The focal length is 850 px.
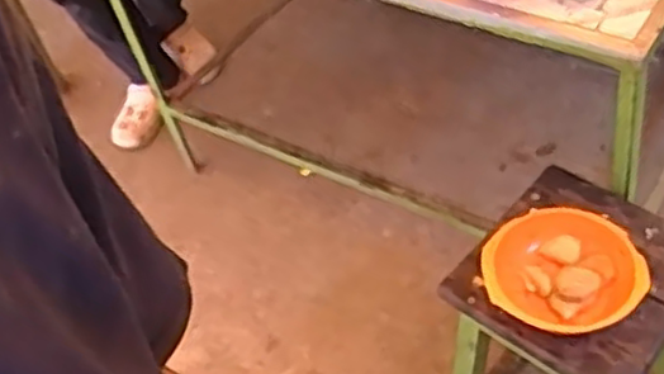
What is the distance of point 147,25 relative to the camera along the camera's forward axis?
2077 millimetres

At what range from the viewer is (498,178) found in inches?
79.08

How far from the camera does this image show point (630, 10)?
43.84 inches

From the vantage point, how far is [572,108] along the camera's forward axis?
6.505 feet

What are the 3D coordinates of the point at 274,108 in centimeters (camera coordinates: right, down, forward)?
(-14.2, -20.6, 224.3)

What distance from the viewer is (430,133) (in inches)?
79.72

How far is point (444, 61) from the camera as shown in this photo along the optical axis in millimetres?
2150

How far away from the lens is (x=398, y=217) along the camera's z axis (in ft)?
6.12

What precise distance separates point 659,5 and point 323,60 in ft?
4.14

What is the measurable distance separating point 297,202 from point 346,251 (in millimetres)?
221

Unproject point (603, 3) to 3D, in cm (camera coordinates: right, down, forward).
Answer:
(37.6, -25.4, 112.9)

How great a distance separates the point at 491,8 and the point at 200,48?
4.100ft

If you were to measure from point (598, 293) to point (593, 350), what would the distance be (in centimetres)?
8.4

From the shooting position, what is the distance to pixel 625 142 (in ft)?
3.85

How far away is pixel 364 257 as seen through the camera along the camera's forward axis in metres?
1.81

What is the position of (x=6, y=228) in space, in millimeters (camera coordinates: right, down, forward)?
(-93, 11, 266)

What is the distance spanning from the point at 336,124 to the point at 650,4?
1.10 m

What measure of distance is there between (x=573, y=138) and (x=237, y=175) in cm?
79.8
